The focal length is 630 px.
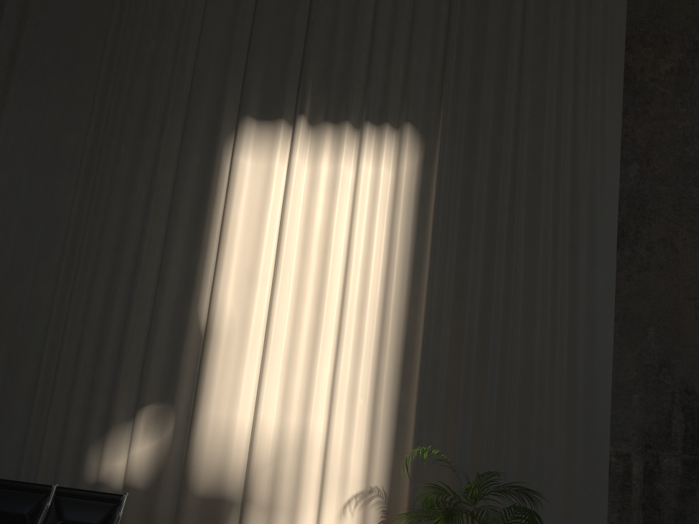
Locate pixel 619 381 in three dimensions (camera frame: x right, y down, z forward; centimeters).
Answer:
(232, 103, 533)

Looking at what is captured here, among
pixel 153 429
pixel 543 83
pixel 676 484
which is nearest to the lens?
pixel 676 484

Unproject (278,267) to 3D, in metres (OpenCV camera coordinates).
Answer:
(-0.65, 0.06, 5.83)

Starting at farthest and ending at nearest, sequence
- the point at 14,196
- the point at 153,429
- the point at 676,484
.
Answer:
the point at 14,196 > the point at 153,429 > the point at 676,484

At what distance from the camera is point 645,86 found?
615cm

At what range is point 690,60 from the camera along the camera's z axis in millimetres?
6170

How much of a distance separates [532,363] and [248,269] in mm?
2705

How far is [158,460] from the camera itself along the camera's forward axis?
17.9ft

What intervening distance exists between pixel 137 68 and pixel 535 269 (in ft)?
14.6

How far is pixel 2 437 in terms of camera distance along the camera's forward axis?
573 centimetres

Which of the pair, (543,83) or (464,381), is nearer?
(464,381)

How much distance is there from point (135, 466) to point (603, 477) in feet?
13.2

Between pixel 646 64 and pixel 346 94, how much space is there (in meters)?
2.83

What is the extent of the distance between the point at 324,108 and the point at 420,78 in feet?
3.16

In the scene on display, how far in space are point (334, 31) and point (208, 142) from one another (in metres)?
1.66

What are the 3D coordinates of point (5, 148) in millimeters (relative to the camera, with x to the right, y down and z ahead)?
(-3541, -1150, 6713)

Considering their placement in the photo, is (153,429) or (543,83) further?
(543,83)

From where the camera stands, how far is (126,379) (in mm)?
5753

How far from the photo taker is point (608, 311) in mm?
5395

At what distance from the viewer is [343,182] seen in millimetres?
6076

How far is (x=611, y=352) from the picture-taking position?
5288mm

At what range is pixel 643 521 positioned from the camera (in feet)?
16.2

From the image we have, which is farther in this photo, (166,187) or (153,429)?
(166,187)
